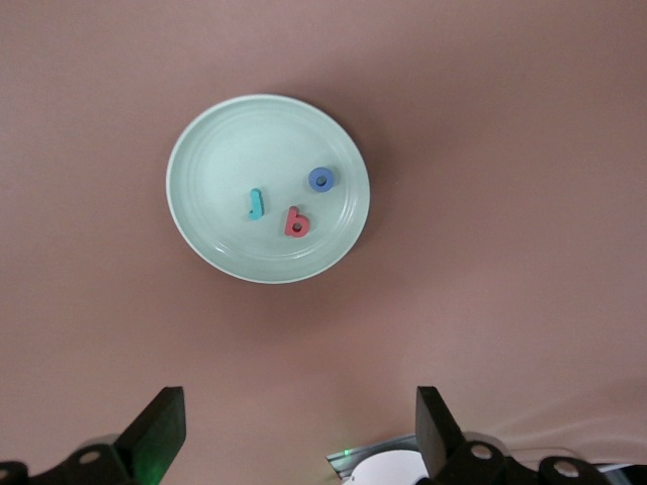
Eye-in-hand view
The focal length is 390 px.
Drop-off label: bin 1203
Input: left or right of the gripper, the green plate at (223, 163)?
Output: Should be left.
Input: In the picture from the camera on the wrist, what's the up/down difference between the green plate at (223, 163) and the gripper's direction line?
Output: A correction of 12.5 centimetres up.
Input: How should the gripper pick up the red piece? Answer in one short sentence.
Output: Close the fingers gently on its outer edges, without pushing down hard on what is under it.
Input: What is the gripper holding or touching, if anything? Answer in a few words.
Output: Nothing that can be seen.
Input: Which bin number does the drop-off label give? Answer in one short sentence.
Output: The drop-off label gives bin 1203.
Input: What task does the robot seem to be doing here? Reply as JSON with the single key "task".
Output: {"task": "moving small letter-shaped pieces onto or off a plate"}
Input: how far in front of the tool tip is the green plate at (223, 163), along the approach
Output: That'd be 23.4 centimetres.
